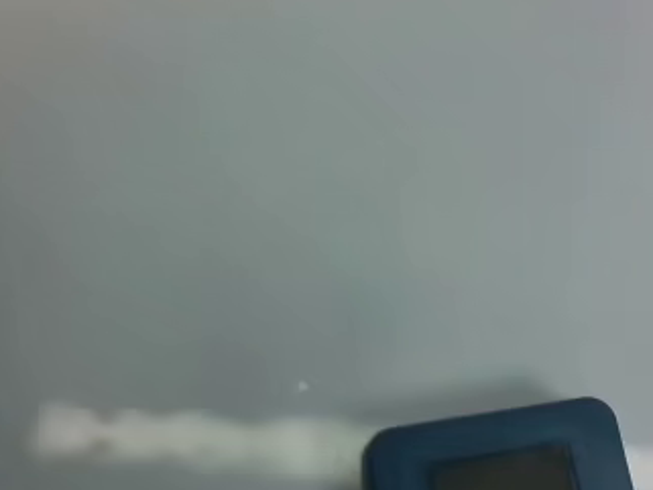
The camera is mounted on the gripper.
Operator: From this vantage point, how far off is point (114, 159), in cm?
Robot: 27.3 cm
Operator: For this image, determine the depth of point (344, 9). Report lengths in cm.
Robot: 28.3 cm
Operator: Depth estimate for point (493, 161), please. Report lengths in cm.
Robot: 27.0 cm
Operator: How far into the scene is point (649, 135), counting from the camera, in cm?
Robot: 27.0 cm
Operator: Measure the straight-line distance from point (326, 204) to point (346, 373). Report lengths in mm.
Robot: 38 mm
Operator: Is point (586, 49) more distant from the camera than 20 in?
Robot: Nope
